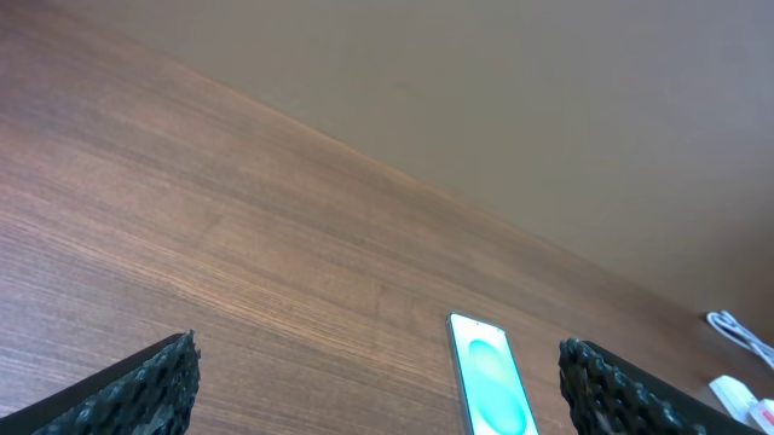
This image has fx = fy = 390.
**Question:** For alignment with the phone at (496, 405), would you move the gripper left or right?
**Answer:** right

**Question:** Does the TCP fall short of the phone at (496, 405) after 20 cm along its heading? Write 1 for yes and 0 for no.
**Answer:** 0

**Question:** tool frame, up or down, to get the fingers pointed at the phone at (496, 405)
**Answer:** down

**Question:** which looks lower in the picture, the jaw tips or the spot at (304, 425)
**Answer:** the spot at (304, 425)

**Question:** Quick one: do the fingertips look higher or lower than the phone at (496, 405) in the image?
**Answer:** higher

